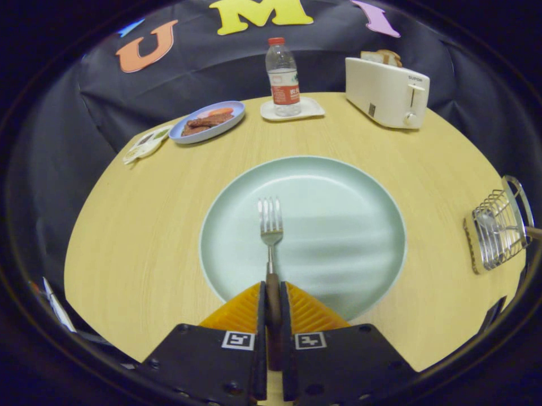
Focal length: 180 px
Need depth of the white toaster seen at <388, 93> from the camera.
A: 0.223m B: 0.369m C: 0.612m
A: 0.223m
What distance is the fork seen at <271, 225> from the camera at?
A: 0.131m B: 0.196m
B: 0.196m
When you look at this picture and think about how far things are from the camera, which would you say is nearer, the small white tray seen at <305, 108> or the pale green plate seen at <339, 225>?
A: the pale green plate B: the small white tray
A: the pale green plate
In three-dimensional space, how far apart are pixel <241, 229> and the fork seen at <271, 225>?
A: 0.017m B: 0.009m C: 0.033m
C: 0.033m
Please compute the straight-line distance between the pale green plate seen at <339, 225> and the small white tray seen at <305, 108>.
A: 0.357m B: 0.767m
A: 0.357m
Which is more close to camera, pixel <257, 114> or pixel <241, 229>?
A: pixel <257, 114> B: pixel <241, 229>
B: pixel <241, 229>
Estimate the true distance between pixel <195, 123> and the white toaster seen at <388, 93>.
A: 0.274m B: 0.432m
B: 0.432m
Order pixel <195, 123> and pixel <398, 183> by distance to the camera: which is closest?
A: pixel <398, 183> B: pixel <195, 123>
A: pixel <398, 183>
